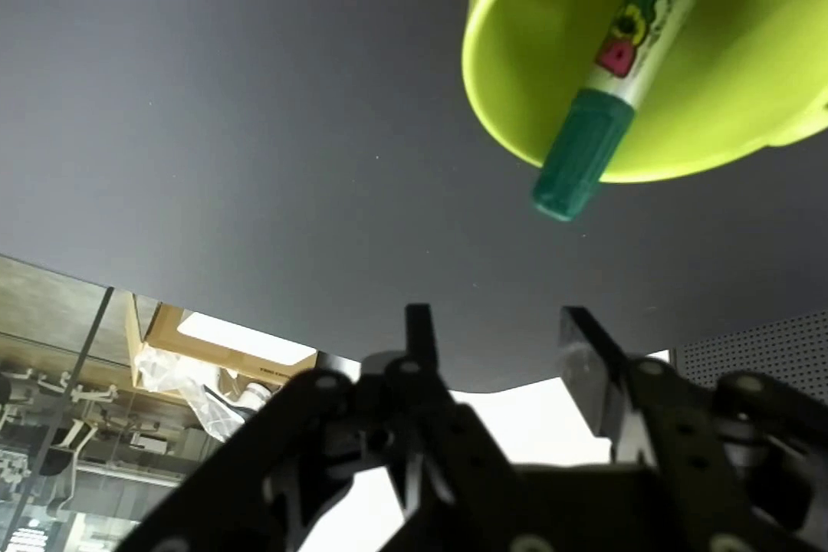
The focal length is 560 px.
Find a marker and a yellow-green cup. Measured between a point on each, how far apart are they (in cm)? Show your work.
Marker: at (647, 24), depth ~ 16.1 cm
Yellow-green cup: at (766, 58), depth ~ 15.6 cm
Difference in the image plane ~ 3.3 cm
Depth difference = 16.1 - 15.6 = 0.5 cm
Straight-line distance = sqrt(difference in the image plane**2 + depth difference**2) = sqrt(3.3**2 + 0.5**2) = 3.3 cm
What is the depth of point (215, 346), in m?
1.772
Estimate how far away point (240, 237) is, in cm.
44.7
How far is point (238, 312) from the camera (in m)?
0.604
